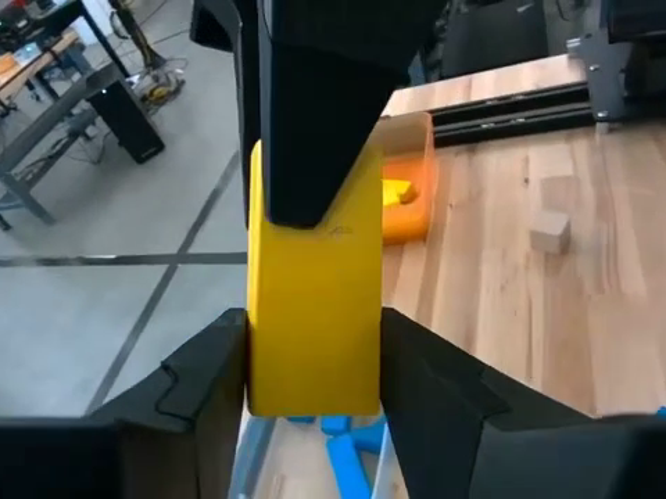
Operator: Which way must you shift to be aligned with the small wood cube: left or right?
Robot: right
Operator: Tool frame: the yellow block near x=314, y=268's up/down offset from the tool axis (centimeters)? Number only. Positive means up.
Robot: 2.0
